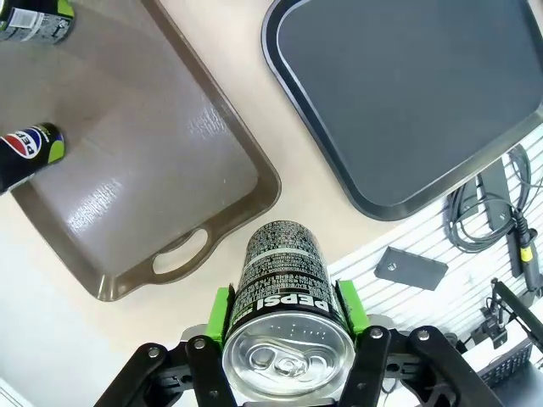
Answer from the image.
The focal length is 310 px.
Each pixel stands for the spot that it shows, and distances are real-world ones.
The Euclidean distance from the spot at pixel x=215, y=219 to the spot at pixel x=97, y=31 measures 24.3 cm.
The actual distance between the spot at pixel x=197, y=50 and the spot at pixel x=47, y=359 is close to 64.2 cm.
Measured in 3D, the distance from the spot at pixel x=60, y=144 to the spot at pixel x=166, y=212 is 14.6 cm.
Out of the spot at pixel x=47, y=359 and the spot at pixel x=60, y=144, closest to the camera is the spot at pixel x=60, y=144.
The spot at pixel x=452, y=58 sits 27.0 cm from the camera.
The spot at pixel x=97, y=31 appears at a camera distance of 24.6 cm.
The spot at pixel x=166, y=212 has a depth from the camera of 32.8 cm.
